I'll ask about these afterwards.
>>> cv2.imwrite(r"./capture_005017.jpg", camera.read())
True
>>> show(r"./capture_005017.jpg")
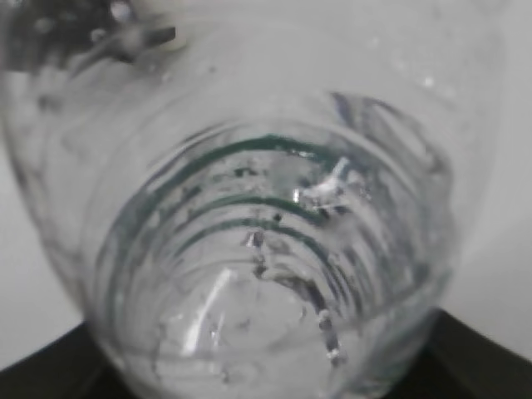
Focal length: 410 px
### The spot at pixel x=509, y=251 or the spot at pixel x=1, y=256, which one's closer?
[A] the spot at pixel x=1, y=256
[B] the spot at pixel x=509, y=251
B

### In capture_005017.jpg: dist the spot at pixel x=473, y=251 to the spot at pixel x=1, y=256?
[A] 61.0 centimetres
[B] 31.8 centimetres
B

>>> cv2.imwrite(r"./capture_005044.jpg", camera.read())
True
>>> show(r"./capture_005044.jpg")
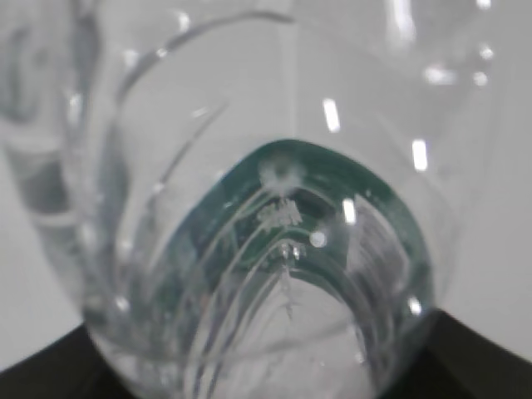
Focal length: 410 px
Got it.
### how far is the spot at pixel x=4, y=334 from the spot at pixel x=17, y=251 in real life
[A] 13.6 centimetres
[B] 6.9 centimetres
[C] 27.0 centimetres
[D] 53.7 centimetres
B

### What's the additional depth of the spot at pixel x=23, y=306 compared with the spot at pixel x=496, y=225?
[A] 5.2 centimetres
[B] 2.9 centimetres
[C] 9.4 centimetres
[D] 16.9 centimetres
C

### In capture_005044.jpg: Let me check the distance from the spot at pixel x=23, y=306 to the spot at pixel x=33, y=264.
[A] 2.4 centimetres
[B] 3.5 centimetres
B

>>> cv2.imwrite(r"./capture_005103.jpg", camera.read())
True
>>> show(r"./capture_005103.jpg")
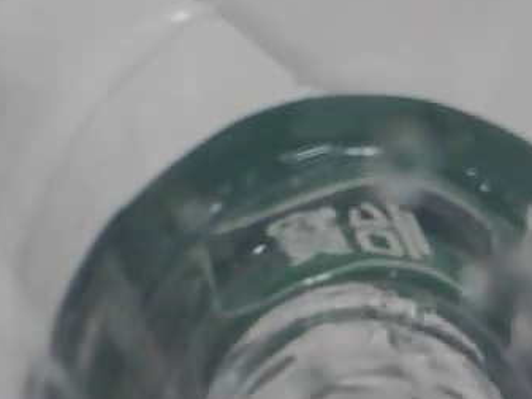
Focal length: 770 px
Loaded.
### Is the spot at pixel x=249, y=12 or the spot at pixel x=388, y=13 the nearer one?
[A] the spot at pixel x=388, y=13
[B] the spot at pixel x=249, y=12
A

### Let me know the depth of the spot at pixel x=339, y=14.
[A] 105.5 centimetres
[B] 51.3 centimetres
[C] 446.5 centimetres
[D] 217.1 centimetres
B

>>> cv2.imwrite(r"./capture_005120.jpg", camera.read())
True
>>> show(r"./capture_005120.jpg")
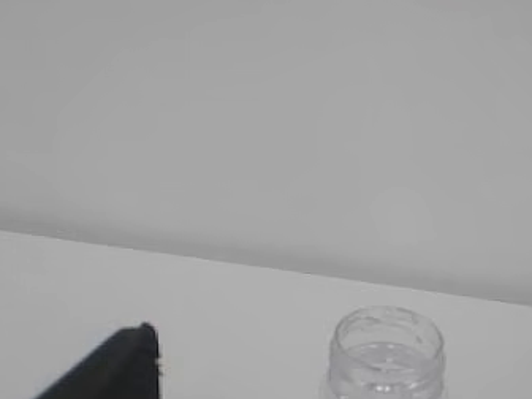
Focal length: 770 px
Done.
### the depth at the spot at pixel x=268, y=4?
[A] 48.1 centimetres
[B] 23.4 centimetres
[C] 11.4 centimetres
A

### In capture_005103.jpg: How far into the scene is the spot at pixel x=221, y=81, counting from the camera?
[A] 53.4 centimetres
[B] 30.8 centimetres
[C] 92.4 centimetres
A

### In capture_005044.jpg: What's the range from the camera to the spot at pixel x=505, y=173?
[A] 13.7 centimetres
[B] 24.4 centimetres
B

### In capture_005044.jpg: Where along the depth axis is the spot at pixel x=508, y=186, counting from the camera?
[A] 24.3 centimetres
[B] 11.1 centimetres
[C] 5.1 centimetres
A

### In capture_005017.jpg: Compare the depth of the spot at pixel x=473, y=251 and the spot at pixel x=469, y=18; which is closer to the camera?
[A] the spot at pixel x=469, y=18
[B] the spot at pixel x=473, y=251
B

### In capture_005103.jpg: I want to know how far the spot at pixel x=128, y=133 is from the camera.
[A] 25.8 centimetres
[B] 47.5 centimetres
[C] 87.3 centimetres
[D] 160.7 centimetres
B

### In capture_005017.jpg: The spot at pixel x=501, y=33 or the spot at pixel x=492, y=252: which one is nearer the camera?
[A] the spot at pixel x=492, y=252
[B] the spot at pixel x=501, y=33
A

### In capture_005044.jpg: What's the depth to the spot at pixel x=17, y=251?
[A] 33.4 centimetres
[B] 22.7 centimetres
A

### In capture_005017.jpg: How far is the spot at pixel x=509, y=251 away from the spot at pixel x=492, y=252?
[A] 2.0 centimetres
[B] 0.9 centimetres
B

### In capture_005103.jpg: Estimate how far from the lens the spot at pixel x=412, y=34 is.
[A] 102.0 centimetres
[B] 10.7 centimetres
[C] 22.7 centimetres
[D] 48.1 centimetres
D

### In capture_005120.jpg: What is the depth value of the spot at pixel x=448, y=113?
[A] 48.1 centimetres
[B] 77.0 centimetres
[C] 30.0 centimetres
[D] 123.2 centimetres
A

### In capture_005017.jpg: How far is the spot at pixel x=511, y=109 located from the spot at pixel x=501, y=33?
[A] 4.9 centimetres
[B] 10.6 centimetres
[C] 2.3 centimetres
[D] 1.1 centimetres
B

